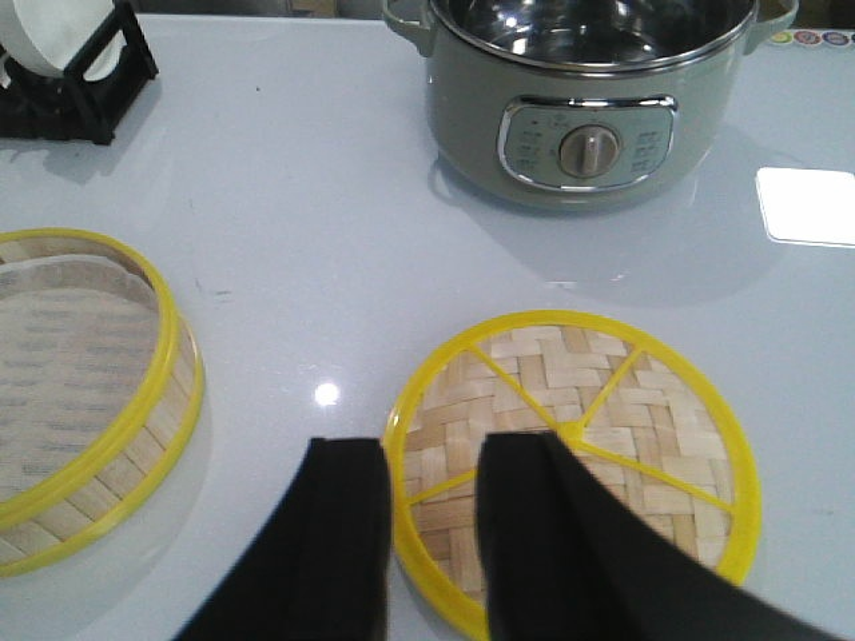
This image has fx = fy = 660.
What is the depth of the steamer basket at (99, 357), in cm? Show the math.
True size ≈ 19.5 cm
Opposite edges: (101, 237), (101, 534)
Apparent size = 534 − 237 = 297 px
Distance from the camera = focal length × true size / apparent size = 660 × 19.5 / 297 = 43.3 cm
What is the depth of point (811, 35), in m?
0.69
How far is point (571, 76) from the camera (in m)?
0.43
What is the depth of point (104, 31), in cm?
59.9
